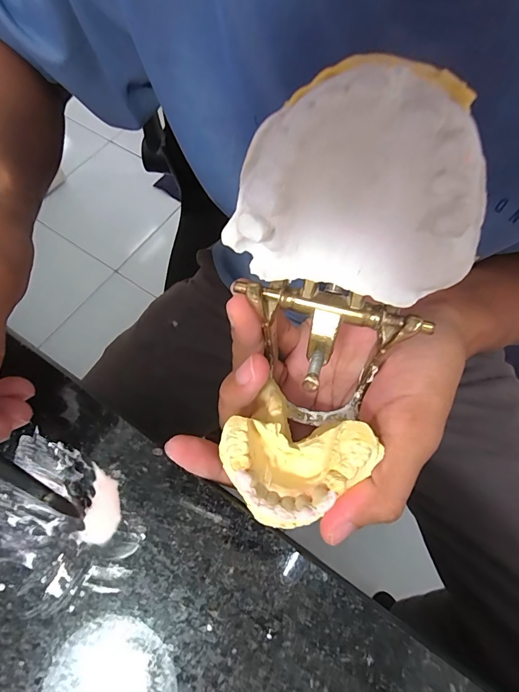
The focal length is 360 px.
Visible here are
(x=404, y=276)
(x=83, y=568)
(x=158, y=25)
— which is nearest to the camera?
(x=404, y=276)

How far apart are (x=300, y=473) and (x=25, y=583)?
0.366 feet

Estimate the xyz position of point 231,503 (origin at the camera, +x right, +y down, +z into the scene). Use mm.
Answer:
(-12, 65, 148)

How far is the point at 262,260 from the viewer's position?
0.410 ft

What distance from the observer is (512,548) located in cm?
28.6

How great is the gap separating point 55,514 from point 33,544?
0.012 m

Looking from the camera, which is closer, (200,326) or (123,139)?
(200,326)

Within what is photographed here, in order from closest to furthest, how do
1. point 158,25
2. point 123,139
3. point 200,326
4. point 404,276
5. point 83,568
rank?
point 404,276
point 83,568
point 158,25
point 200,326
point 123,139

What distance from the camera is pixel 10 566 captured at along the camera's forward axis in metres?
0.138

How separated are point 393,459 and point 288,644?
0.252 feet

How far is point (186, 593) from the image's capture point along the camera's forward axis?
0.445 feet

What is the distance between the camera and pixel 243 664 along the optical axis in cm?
12.7

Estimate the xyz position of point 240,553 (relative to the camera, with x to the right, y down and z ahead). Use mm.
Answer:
(-8, 81, 141)

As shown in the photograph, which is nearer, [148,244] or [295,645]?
[295,645]

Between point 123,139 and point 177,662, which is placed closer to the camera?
point 177,662

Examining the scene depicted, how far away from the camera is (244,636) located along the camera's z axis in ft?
0.429

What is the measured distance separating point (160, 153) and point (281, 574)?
0.575 m

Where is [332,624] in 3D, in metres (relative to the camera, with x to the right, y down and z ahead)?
(0.027, 0.103, 0.132)

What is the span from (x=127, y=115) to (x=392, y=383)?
0.988ft

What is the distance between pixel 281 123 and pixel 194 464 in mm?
125

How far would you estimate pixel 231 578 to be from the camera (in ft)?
0.452

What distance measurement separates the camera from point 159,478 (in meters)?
0.151

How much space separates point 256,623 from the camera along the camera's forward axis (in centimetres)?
13.2
